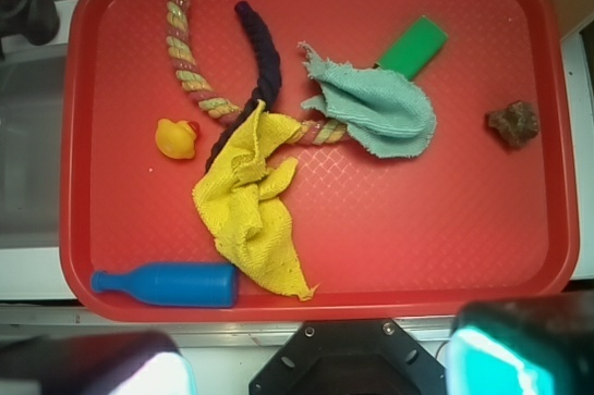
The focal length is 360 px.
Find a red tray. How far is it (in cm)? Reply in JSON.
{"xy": [449, 257], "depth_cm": 28.5}
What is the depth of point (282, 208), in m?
0.27
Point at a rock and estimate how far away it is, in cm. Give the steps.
Location: (516, 123)
Edges: (496, 133), (537, 116)
Apparent span = sqrt((537 - 496)^2 + (133 - 116)^2) = 44 px
Actual span ≈ 3.5 cm
Distance = focal length * actual span / apparent span = 360 * 3.5 / 44 = 28.6 cm
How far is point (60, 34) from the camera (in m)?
0.29
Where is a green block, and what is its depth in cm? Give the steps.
Location: (413, 46)
Edges: (400, 38), (427, 63)
Apparent span = sqrt((427 - 400)^2 + (63 - 38)^2) = 37 px
Actual span ≈ 3.0 cm
Distance = focal length * actual span / apparent span = 360 * 3.0 / 37 = 29.2 cm
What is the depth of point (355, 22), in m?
0.29
